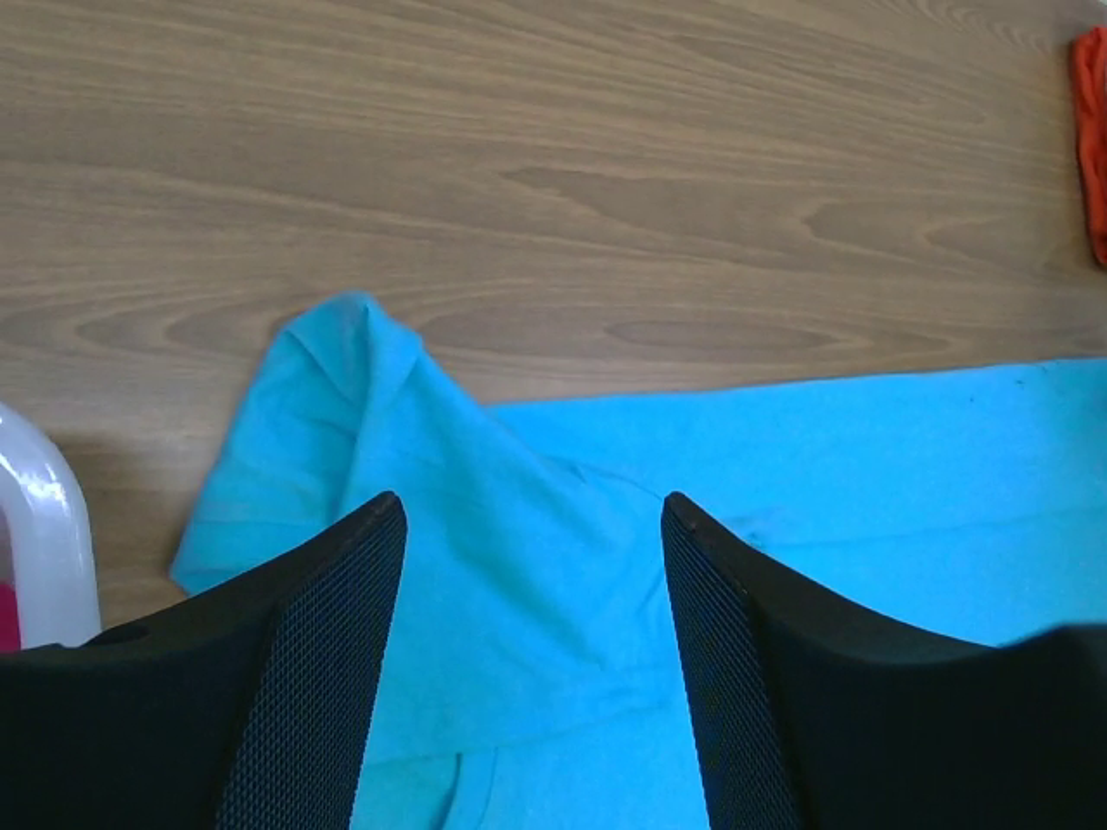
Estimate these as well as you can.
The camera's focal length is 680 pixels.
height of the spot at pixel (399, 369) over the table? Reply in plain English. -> Measured up from the table, the spot at pixel (399, 369) is at 0.7 inches.
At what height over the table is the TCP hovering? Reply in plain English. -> To bring its tips level with the table, the hand must descend 5.6 inches.
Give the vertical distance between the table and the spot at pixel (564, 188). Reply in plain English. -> Measured up from the table, the spot at pixel (564, 188) is at 0.0 inches.
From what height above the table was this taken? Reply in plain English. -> The lens's height over the table is 11.1 inches.
